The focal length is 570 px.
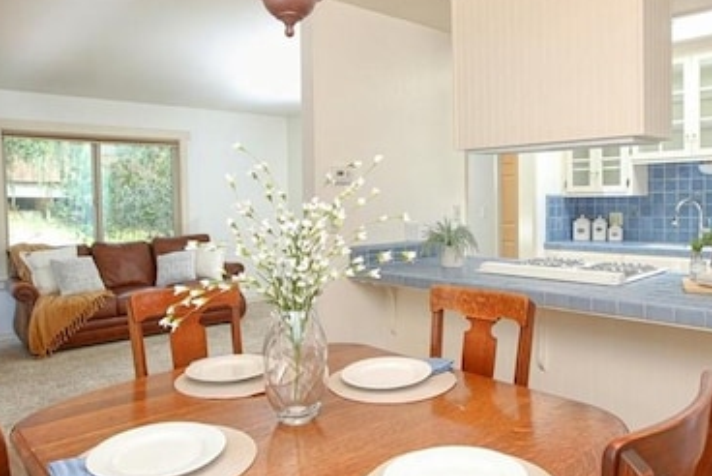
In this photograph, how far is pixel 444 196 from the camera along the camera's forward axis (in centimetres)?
352

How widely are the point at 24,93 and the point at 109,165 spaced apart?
1.03m

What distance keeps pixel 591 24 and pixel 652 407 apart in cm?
156

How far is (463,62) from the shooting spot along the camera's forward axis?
2.80m

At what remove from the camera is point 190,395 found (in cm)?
159

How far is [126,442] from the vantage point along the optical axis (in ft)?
4.09

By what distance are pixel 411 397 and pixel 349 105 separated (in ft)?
6.27

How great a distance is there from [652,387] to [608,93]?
1179 mm

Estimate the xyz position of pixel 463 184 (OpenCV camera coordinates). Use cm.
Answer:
(71, -35, 365)

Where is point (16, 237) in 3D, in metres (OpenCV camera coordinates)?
(-3.27, -0.03, 5.89)

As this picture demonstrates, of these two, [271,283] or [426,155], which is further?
[426,155]

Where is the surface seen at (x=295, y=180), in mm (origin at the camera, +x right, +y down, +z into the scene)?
(-792, -783, 7761)

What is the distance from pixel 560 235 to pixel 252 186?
158 inches

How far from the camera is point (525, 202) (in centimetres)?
484

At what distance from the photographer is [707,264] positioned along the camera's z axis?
7.43ft

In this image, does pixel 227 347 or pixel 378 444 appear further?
pixel 227 347

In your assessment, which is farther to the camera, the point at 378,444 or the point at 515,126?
the point at 515,126

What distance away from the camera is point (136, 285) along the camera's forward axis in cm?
584

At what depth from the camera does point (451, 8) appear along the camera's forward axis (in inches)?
114

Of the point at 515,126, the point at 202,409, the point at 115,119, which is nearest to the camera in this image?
the point at 202,409

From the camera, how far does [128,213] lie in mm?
6551

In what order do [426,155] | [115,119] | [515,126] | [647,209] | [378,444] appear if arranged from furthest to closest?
[115,119] > [647,209] > [426,155] > [515,126] > [378,444]

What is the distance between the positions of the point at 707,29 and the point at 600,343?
7.57 feet
